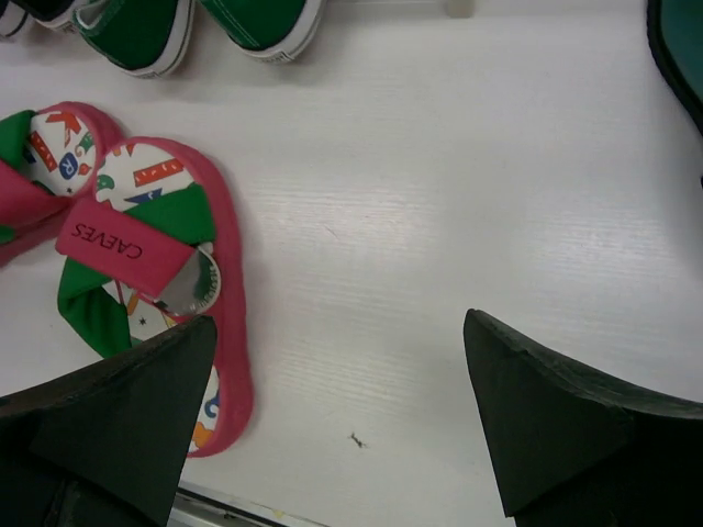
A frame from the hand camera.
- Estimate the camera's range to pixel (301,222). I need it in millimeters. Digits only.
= 342
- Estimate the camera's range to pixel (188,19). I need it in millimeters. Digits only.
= 328
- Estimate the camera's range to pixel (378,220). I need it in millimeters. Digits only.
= 325
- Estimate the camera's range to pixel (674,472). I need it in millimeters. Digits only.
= 55
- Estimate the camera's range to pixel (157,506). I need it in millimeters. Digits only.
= 105
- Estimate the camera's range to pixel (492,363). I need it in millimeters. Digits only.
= 119
